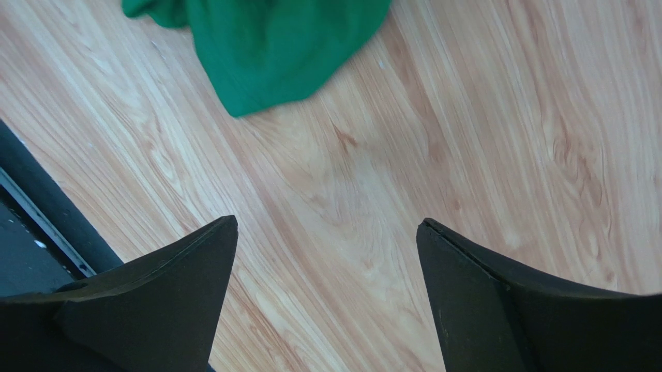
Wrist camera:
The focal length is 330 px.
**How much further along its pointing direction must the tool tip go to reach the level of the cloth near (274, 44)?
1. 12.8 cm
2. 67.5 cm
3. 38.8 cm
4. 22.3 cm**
1

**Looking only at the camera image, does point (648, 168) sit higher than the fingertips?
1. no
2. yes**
2

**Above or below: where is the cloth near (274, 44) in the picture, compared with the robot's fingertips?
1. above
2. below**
1

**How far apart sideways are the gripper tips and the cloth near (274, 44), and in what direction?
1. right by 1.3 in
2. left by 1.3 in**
2

